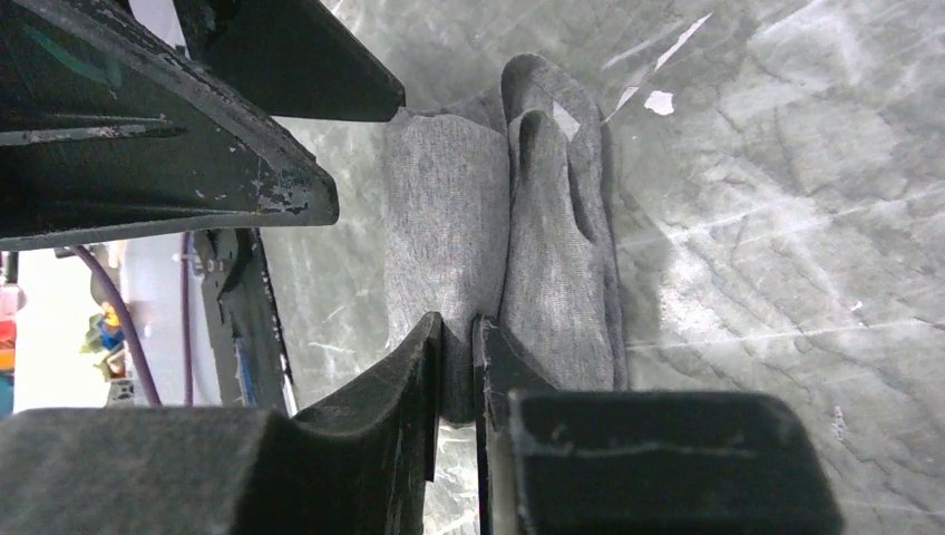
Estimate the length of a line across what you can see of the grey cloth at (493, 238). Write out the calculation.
True span ≈ 6.7 cm
Edges: (386, 251), (608, 225)
Span in pixels = √((608 - 386)² + (251 - 225)²) = 224 px
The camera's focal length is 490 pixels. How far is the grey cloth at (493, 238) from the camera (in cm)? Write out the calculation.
Distance from the camera = focal length × true span / span in pixels = 490 × 6.7 / 224 = 14.7 cm
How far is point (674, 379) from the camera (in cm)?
12.4
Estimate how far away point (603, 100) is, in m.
0.142
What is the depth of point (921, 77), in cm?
9.2
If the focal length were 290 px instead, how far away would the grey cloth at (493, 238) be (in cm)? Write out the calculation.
Distance from the camera = focal length × true span / span in pixels = 290 × 6.7 / 224 = 8.7 cm
